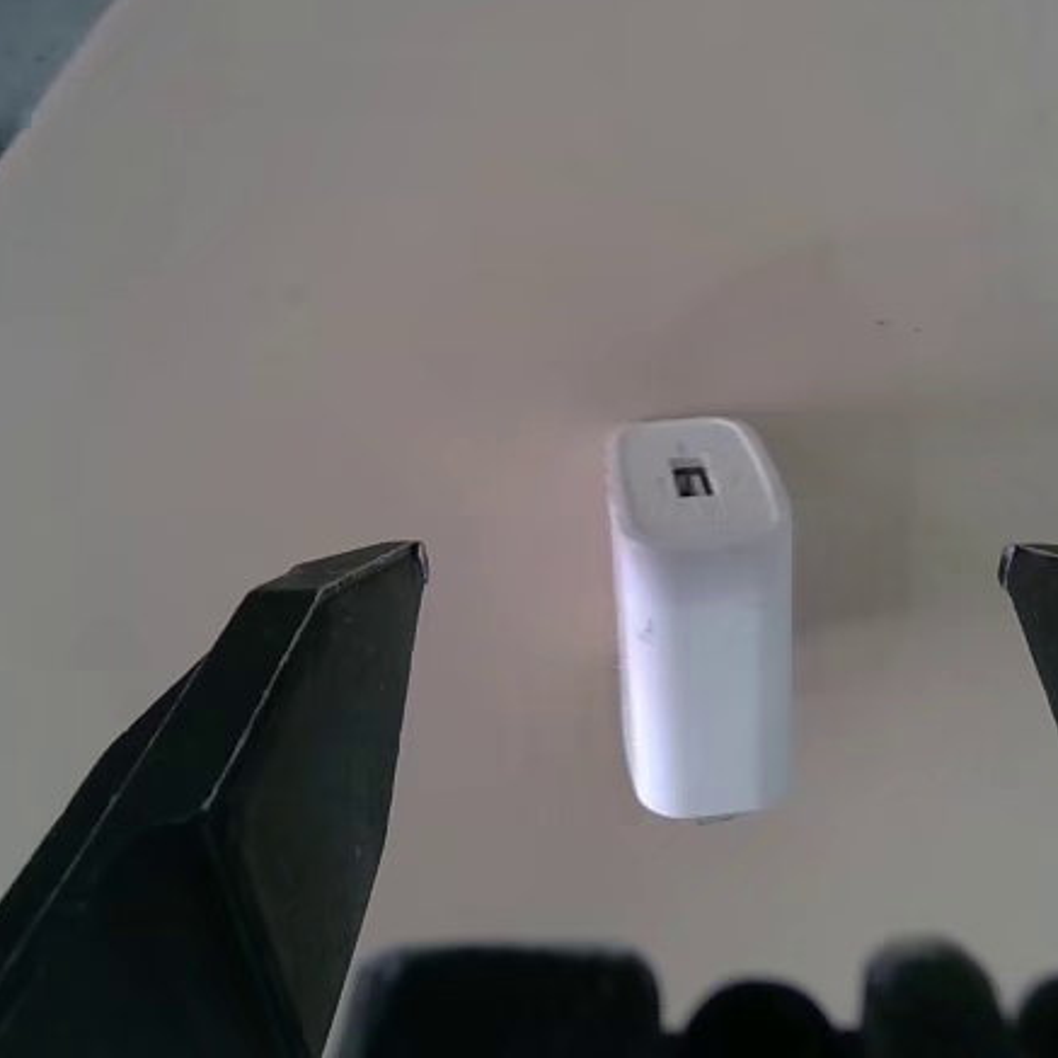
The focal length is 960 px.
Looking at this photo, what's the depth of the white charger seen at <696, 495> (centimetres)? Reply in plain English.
Its depth is about 12.0 cm.
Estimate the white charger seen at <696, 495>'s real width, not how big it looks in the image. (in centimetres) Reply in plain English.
Looks like 2.1 cm.
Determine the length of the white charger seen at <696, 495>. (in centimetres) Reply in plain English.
About 5.4 cm.
